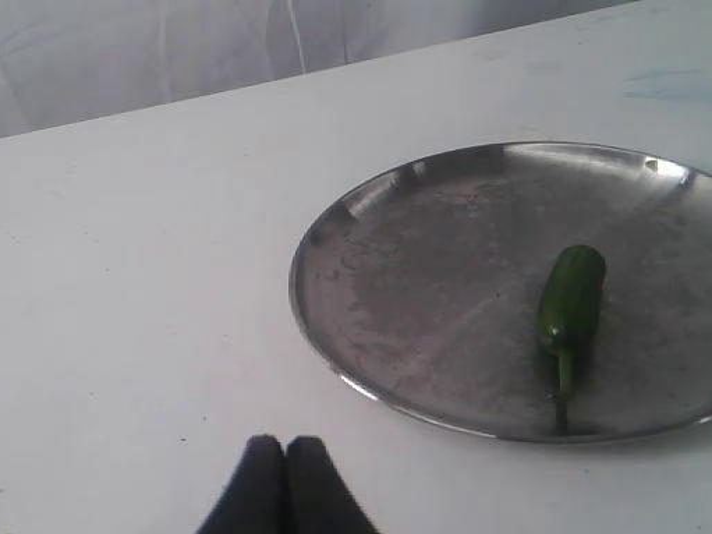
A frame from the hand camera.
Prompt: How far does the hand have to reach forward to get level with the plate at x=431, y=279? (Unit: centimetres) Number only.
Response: 26.7

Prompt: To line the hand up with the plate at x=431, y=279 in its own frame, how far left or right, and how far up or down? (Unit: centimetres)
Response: right: 8.6, then down: 5.1

